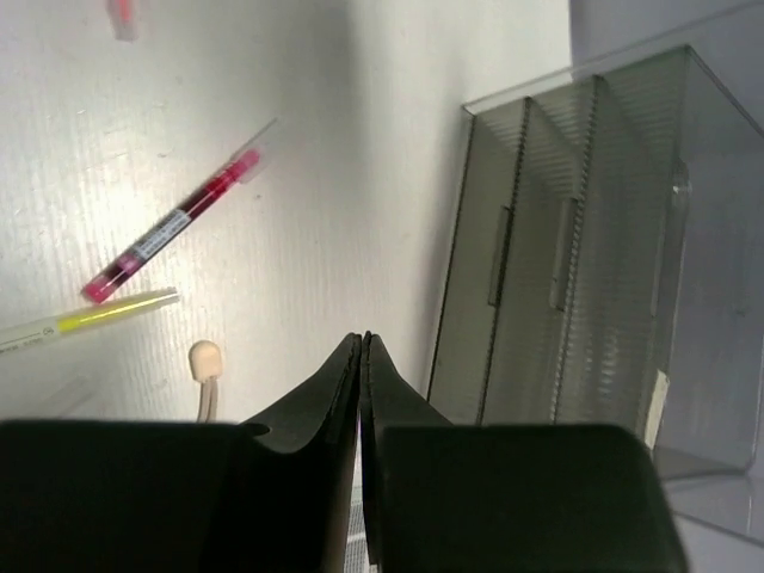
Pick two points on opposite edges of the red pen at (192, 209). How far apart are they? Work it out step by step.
Real span ≈ 12.8 cm
Edges: (91, 300), (271, 140)
Apparent span = √((271 − 91)² + (300 − 140)²) = 241 px
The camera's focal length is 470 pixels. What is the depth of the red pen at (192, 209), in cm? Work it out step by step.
Distance = focal length × real span ÷ apparent span = 470 × 12.8 ÷ 241 = 25.0 cm
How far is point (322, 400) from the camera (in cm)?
9.1
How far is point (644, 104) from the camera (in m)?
0.266
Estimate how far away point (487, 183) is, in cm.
34.6
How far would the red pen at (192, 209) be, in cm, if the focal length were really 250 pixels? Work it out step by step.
Distance = focal length × real span ÷ apparent span = 250 × 12.8 ÷ 241 = 13.3 cm
